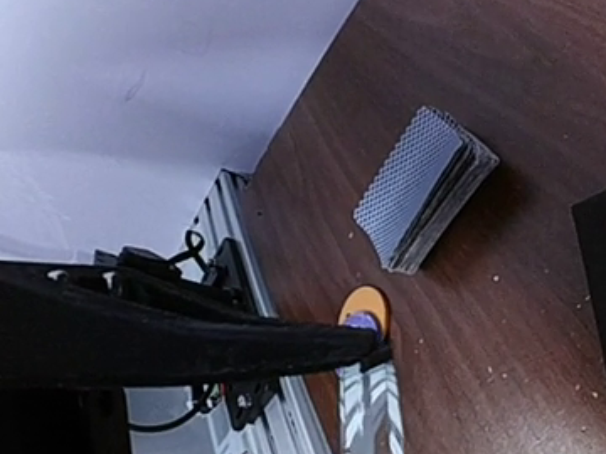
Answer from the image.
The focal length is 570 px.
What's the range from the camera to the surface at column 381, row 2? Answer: Approx. 18.9 inches.
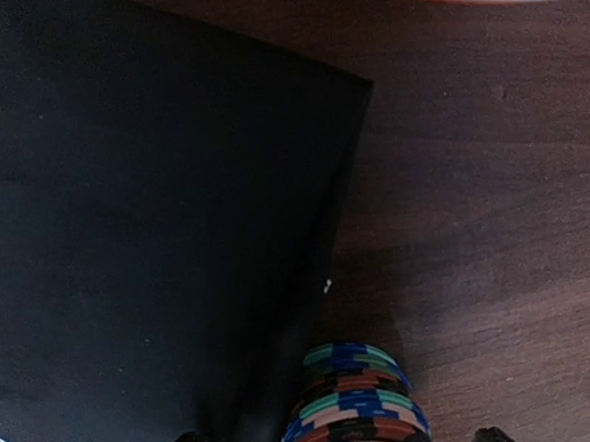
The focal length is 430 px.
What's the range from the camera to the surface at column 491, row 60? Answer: Approx. 3.7 inches.
